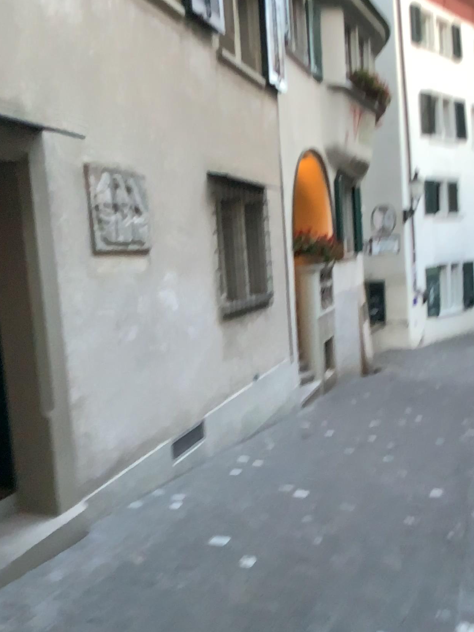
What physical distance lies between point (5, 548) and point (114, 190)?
249 centimetres

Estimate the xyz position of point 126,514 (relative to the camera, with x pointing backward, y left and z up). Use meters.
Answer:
(-4.30, 0.78, -1.40)

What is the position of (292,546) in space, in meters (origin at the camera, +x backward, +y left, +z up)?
(-3.77, -0.35, -1.43)

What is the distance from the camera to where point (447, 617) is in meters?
2.90

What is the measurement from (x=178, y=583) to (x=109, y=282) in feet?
6.89

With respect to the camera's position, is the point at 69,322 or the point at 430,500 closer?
the point at 69,322

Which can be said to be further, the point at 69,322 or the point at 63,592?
the point at 69,322

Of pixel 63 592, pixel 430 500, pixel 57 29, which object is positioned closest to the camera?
pixel 63 592

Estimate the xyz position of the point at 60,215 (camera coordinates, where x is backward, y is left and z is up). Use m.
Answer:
(-3.84, 1.11, 0.63)

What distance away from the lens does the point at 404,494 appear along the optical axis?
480 cm

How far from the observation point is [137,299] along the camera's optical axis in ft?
15.5

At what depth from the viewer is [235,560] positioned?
3528mm

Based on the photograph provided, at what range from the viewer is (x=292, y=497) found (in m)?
4.75

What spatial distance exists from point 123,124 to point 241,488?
9.85ft

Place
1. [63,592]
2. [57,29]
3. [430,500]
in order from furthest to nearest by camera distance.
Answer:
[430,500]
[57,29]
[63,592]

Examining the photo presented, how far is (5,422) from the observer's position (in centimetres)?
384

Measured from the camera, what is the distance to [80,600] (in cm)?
301

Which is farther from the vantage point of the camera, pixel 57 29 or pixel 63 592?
pixel 57 29

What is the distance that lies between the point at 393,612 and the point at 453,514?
5.29ft

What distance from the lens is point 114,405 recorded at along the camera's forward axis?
4449 millimetres

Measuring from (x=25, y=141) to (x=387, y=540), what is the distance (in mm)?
3292

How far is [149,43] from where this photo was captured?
495 cm

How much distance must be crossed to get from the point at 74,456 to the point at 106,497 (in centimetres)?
57
